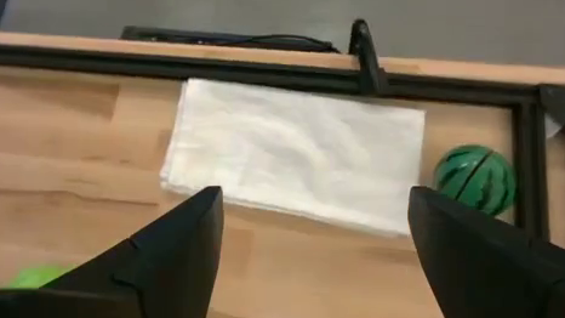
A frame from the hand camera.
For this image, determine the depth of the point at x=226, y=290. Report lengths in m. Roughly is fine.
Close to 0.36m.
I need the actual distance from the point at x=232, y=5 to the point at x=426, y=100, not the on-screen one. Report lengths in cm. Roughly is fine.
Best guess: 108cm.
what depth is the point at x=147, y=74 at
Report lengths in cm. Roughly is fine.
Maybe 41cm.
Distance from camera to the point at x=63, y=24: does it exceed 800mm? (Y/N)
Y
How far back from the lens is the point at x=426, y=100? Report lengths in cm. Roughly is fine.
The point at x=426, y=100 sits about 38cm away.
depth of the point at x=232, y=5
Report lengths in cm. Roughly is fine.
It's roughly 131cm from the lens.
